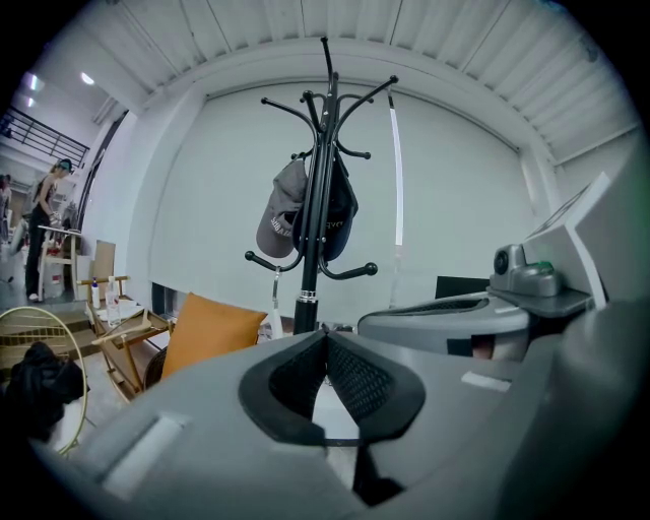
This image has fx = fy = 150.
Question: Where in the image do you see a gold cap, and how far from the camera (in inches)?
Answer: gold cap not found

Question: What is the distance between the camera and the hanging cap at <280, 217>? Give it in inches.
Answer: 13.5 inches

